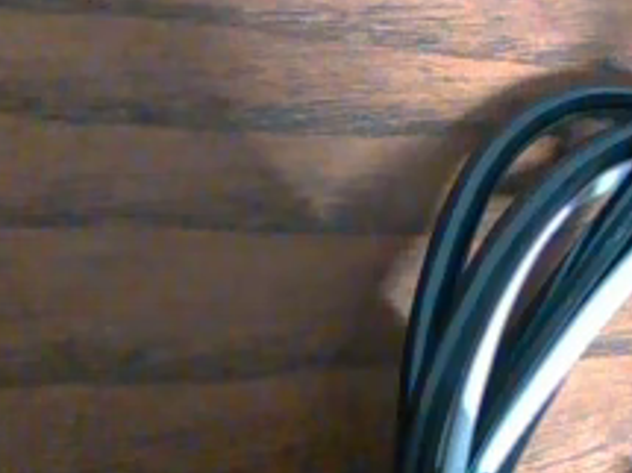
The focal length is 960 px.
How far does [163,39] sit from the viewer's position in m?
0.09

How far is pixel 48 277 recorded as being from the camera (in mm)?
90

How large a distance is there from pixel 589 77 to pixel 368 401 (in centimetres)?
4.8

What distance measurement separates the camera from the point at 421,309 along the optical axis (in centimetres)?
10.0

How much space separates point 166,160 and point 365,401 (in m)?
0.03

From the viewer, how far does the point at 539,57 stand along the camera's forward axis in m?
0.11

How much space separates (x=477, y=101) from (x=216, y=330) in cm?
4.0

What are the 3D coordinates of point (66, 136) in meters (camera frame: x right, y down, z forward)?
(-0.023, -0.009, 0.090)

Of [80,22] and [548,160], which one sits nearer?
[80,22]

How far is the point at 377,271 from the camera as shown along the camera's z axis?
0.10 m

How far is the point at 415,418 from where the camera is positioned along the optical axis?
0.10m

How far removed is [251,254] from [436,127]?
26 mm

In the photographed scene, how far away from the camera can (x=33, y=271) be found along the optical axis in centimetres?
9.0

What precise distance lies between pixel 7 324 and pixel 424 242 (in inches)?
1.72

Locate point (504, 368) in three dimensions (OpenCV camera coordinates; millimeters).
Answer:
(20, 14, 99)

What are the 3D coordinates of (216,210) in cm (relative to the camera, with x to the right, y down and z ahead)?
(-1.0, -0.3, 9.6)

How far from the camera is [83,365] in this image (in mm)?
92

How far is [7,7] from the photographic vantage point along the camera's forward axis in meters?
0.09
